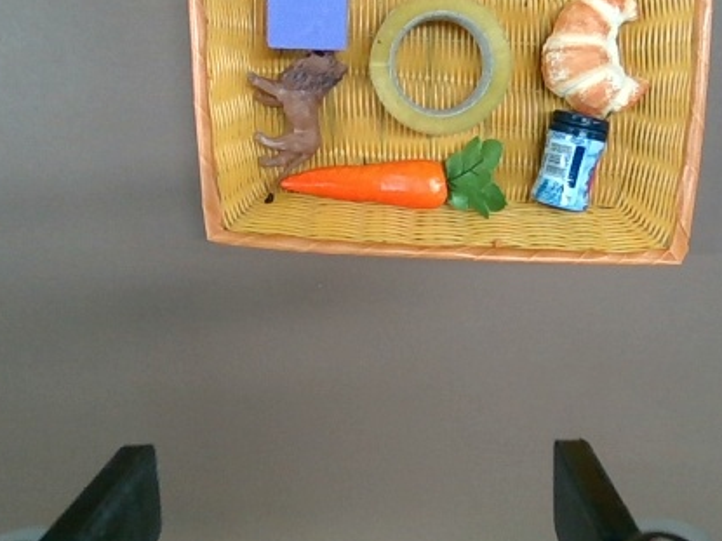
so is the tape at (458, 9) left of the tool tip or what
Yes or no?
no
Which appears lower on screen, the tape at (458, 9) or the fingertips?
the fingertips
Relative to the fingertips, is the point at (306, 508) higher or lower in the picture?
lower
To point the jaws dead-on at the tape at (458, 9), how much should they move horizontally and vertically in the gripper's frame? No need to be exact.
2 inches right, 7 inches up
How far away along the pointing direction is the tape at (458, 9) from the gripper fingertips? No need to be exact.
about 16 inches
